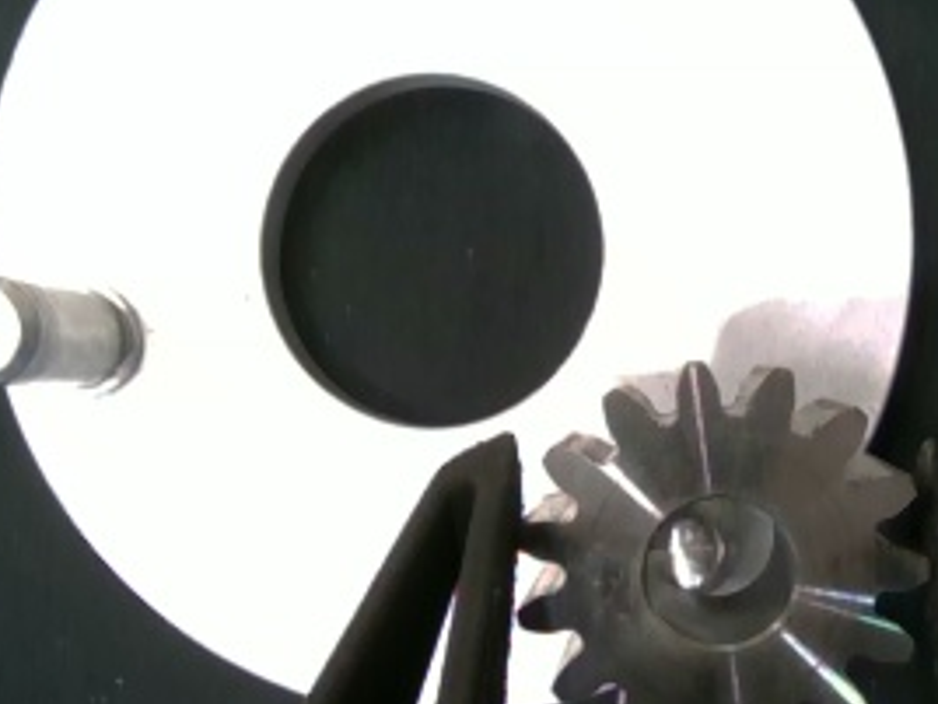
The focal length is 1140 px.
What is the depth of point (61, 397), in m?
0.17
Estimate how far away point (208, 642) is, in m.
0.17
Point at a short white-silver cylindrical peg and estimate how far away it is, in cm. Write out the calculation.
Location: (26, 334)
Opposite edges: (36, 382), (40, 287)
Size in pixels = √((40 − 36)² + (382 − 287)²) = 95 px
True size ≈ 1.2 cm
Depth = focal length × true size / size in pixels = 1140 × 1.2 / 95 = 14.4 cm
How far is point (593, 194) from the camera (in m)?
0.17
